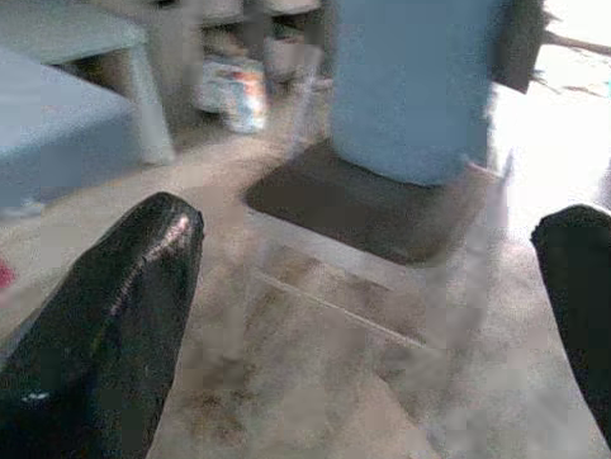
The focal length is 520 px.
### Tell me: the spot at (261, 386) or the chair near (350, 204), which is nearer the camera?
The chair near (350, 204).

### What depth does the camera see the spot at (179, 292) at?
9.1 centimeters.

### ok so the spot at (565, 265) and the spot at (316, 391), which one is further away from the camera in this shot
The spot at (316, 391).

### Compute the depth of the spot at (388, 435) in camera coordinates.
97.1 centimeters.

### From where this photo was taken, how far away is the spot at (330, 138)?
103.3 centimeters.

